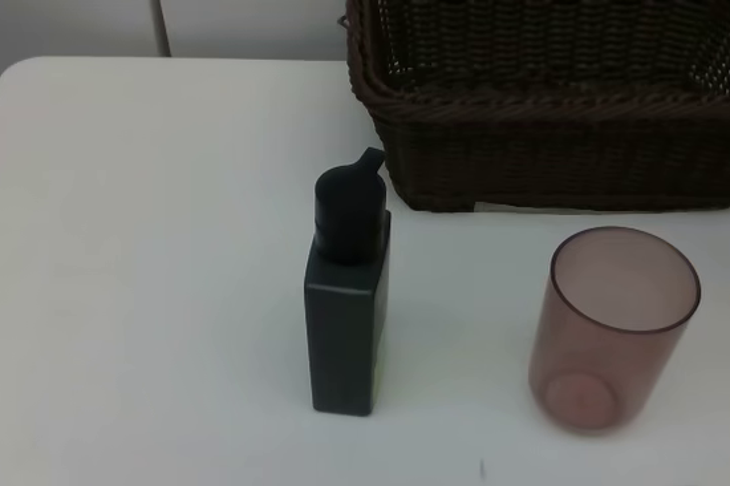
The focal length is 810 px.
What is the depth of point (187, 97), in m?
0.63
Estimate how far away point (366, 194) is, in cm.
35.6
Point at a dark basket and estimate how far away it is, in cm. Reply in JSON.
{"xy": [575, 126], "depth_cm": 47.7}
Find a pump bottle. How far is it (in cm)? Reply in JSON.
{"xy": [347, 312], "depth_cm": 37.2}
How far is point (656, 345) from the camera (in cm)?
36.4
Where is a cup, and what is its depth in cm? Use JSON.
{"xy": [613, 331], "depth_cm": 35.9}
